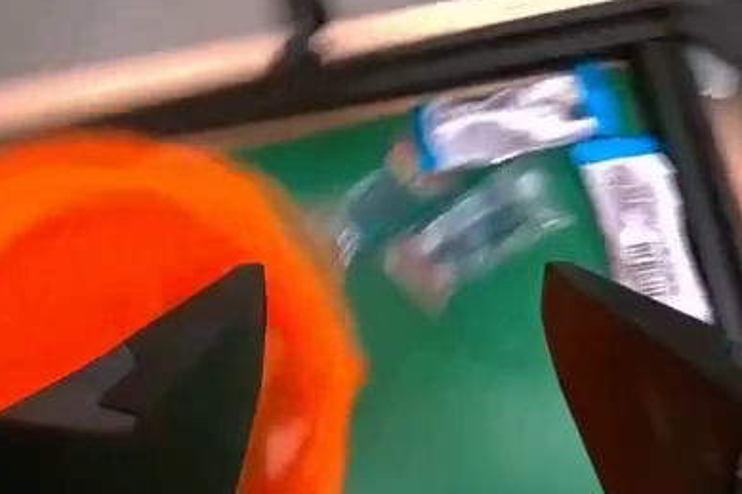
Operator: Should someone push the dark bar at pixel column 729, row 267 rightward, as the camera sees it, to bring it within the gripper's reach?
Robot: No
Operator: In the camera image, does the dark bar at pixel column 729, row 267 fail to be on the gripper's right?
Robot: No
